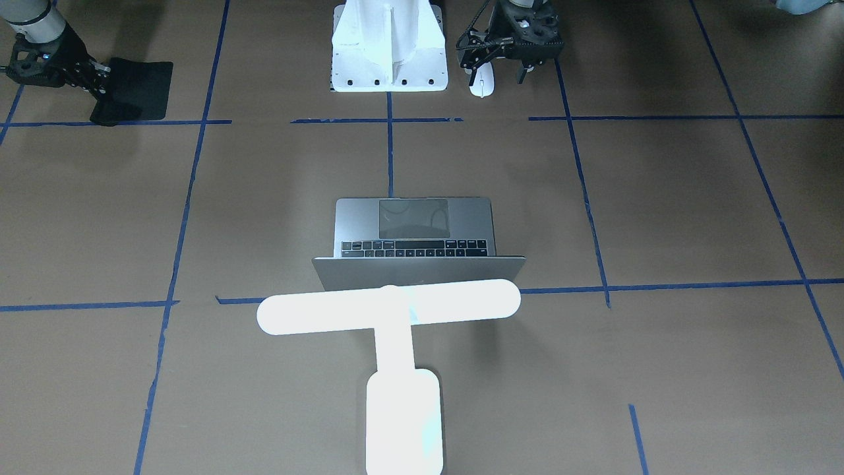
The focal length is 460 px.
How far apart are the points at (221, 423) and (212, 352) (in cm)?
11.8
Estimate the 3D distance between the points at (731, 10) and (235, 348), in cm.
144.0
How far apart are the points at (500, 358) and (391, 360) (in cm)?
40.2
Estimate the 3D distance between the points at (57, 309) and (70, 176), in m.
0.277
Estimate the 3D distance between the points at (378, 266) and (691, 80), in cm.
92.4
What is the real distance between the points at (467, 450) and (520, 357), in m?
0.178
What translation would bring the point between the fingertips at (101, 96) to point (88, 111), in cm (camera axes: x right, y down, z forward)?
-3.2, 2.9, 0.6
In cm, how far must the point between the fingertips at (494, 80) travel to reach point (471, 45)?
11.0
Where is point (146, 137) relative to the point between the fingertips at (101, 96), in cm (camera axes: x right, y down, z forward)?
9.6, 8.7, -0.5
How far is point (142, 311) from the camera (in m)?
0.806
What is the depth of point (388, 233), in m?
0.871
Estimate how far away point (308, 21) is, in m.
1.115
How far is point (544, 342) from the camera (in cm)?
81.2
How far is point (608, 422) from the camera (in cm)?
75.4
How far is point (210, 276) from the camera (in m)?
0.838
